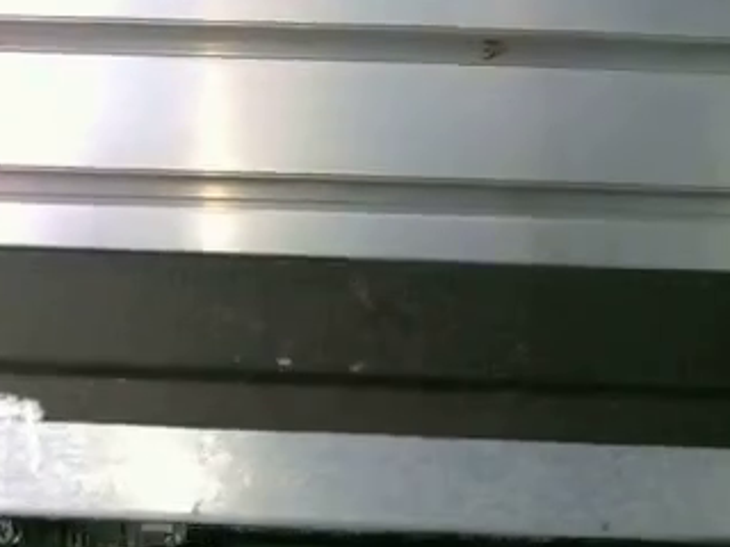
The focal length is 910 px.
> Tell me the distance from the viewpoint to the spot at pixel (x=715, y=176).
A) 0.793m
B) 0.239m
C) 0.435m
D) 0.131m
B
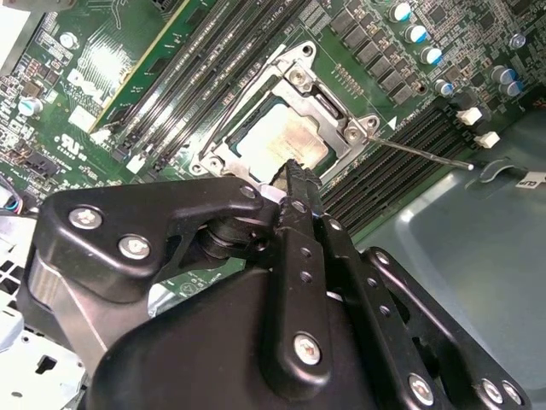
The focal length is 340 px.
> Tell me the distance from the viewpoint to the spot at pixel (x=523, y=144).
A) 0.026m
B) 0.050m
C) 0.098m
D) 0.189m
D
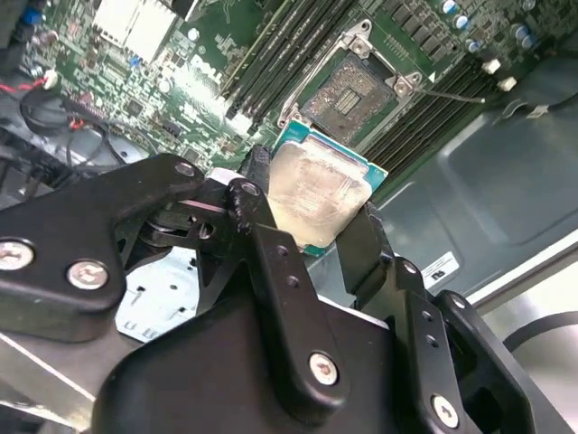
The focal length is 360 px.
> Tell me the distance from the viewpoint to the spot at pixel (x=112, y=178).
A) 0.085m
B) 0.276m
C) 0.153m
A
